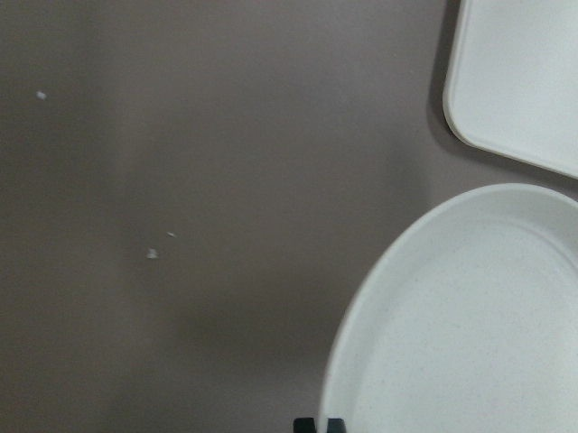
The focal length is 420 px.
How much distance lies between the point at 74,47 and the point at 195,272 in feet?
0.487

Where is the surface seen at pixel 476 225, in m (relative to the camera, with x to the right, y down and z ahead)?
(0.086, 0.003, 0.194)

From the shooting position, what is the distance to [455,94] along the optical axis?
32.1cm

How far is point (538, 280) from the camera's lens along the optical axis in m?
0.208

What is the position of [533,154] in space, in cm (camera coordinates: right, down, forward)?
(20.1, -5.3, 34.6)

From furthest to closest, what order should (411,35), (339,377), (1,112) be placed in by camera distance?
1. (411,35)
2. (1,112)
3. (339,377)

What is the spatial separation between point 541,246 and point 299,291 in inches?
5.68

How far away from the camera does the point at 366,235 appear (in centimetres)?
29.9

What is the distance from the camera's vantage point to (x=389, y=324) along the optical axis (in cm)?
18.2

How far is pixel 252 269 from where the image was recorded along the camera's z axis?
0.274m

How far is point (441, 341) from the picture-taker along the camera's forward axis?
0.189 meters

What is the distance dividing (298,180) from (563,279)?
6.31 inches

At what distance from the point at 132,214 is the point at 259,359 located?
0.124 meters

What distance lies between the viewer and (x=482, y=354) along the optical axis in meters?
0.195

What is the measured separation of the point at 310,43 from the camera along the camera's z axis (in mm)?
286

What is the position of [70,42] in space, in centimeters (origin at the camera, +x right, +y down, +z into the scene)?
(-12.4, -10.0, 23.8)

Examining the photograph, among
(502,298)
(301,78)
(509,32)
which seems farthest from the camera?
(509,32)

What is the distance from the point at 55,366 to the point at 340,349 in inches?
6.75

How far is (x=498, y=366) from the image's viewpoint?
198mm

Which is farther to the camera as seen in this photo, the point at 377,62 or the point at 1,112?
the point at 377,62

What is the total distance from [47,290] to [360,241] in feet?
0.650

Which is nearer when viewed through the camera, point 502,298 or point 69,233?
point 502,298

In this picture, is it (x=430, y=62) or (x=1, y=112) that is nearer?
(x=1, y=112)
